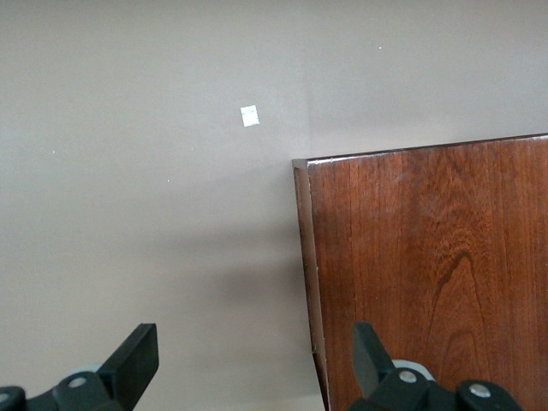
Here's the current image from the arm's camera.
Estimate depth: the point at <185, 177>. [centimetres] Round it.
53 centimetres
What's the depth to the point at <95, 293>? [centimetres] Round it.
55 centimetres
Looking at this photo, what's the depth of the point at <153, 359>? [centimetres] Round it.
15 centimetres
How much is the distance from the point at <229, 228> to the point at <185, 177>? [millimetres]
108 millimetres
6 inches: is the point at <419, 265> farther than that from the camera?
yes
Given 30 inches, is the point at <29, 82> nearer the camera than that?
yes
